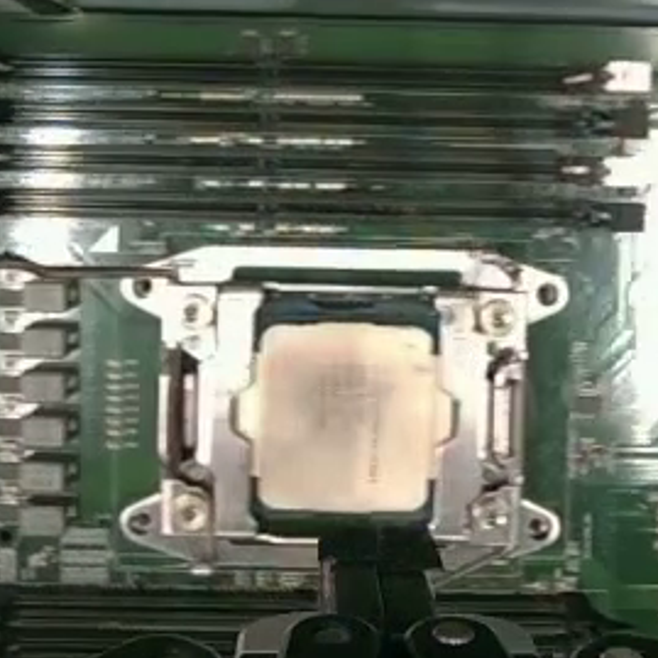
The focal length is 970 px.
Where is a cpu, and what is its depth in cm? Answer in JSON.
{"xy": [338, 419], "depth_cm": 22.1}
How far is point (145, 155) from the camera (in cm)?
22.6
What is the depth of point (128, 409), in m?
0.229
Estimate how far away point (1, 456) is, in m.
0.229
